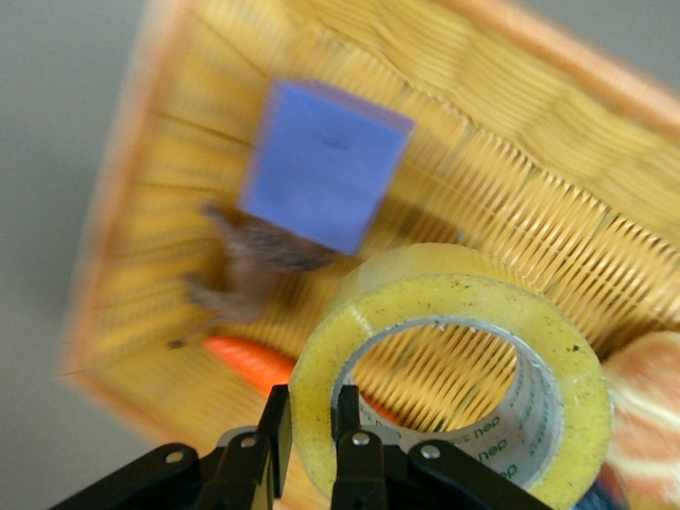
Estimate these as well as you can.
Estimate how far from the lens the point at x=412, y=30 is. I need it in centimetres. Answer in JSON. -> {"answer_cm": 17.3}
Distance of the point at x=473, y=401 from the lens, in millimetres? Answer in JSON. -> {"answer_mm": 262}
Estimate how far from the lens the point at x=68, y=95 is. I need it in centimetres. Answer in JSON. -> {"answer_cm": 27.0}
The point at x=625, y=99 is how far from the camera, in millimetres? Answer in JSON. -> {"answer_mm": 148}
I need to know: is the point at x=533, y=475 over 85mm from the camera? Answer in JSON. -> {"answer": true}
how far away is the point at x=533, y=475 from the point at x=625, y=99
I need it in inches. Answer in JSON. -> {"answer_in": 5.5}
